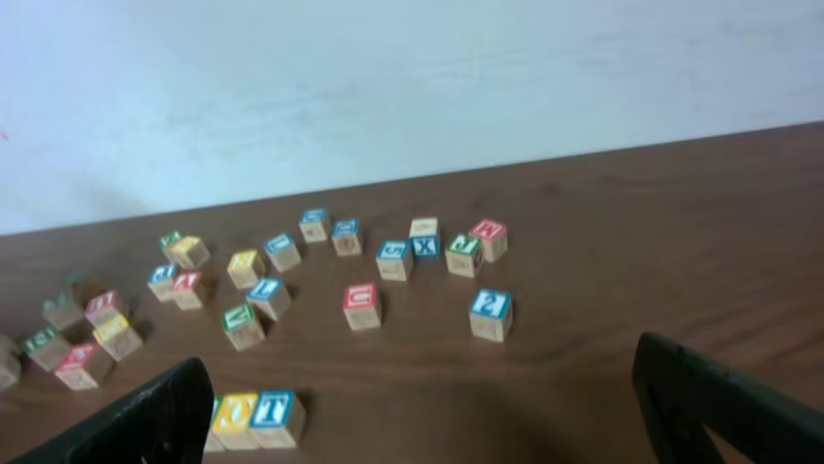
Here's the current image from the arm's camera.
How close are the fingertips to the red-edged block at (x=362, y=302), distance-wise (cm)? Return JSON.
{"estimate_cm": 30.4}
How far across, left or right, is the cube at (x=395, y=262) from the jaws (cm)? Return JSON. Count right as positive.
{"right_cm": -1.5}
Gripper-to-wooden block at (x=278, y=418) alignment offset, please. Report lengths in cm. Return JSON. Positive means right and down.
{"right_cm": -9.8, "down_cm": 18.6}
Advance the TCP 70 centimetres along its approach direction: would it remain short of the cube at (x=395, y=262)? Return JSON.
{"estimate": false}
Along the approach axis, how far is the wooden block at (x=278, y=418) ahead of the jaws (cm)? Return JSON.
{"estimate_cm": 15.2}
